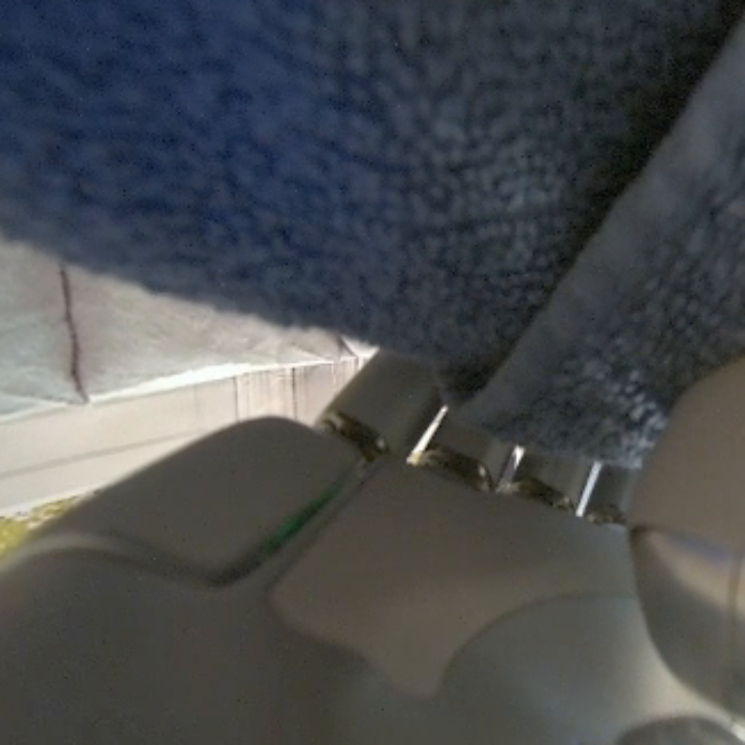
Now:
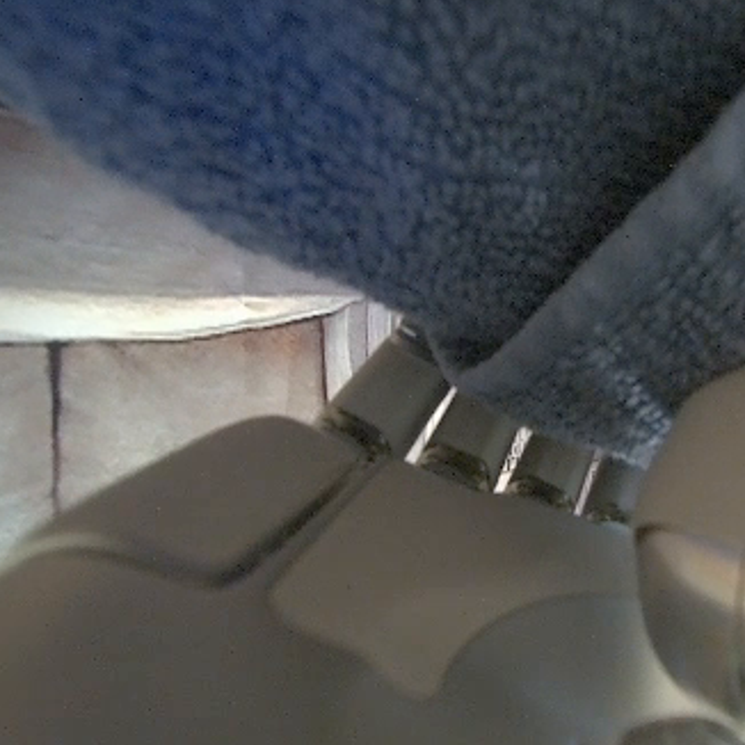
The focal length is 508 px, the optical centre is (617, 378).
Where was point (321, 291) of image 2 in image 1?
hidden
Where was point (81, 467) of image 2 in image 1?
[88, 295]
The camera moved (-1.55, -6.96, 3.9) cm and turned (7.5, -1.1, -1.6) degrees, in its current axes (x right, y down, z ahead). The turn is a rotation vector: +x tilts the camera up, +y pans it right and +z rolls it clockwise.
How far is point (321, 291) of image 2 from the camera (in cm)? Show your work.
In image 1: hidden, so can't triangulate
Estimated depth ≈ 43.5 cm
